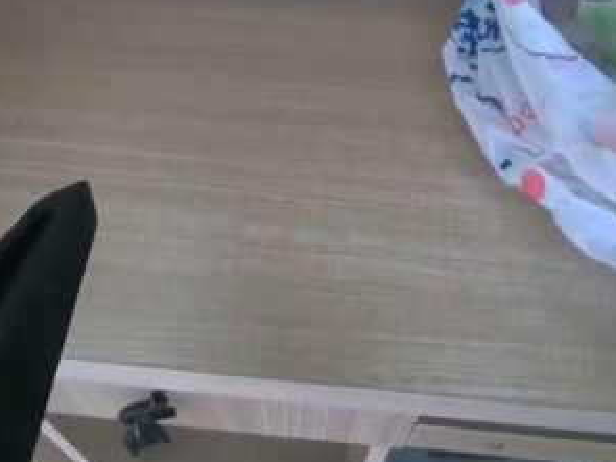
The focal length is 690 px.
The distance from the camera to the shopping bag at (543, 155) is 371 mm.
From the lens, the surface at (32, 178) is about 386 mm away.
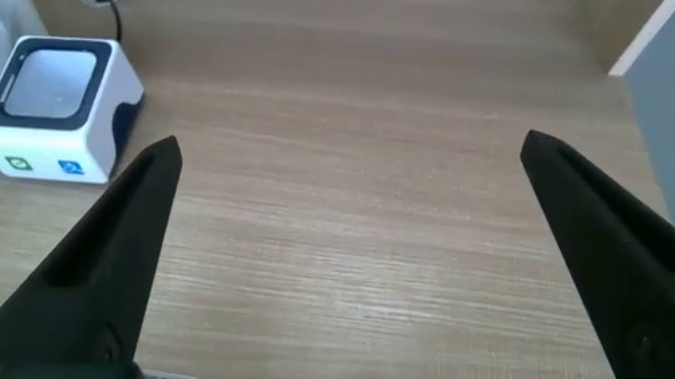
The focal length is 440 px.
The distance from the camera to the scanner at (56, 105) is 336 mm.
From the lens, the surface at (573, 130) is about 434 mm away.
